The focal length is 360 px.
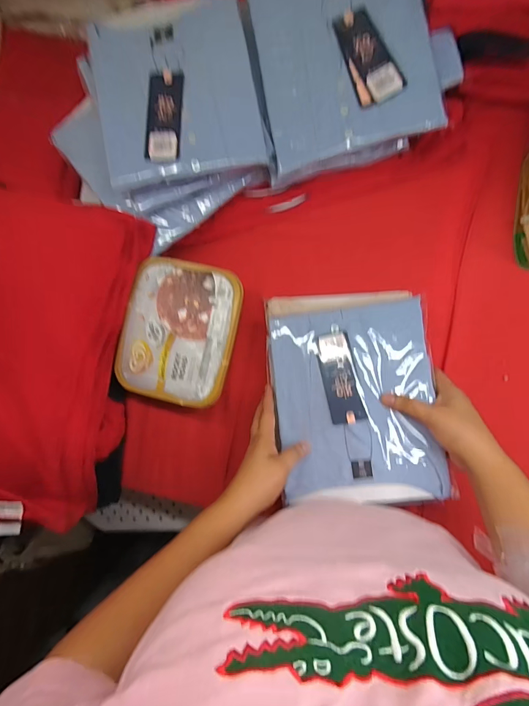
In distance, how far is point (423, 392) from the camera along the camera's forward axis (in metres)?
0.47

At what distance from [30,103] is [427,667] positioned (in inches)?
35.59

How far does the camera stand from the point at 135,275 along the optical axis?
527 mm

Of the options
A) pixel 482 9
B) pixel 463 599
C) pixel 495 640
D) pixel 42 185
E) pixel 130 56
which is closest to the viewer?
pixel 495 640

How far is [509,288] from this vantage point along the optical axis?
53.7 cm

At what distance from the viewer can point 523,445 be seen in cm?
51.3

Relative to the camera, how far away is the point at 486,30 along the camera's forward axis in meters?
0.45

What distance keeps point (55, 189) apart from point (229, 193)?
30.1 centimetres

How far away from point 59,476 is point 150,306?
27.2 cm

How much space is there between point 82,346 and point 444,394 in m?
0.48

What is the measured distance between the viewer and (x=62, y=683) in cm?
27.0

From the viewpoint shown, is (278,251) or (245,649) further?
(278,251)

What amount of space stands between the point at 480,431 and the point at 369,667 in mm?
293

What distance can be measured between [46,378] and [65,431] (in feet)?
0.25

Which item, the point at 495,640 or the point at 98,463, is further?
the point at 98,463

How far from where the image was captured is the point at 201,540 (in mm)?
391

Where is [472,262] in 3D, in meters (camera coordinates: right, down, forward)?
(0.311, -0.134, 0.545)

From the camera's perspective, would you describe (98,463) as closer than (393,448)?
No

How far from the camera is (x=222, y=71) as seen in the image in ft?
1.58

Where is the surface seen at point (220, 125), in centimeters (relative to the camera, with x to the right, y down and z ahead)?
(-5.8, -29.3, 47.7)

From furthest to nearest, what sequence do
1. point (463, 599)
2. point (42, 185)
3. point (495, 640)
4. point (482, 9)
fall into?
point (42, 185), point (482, 9), point (463, 599), point (495, 640)

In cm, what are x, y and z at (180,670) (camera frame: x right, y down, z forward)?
(-4.7, 17.8, 19.6)

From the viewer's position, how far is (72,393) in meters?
0.49
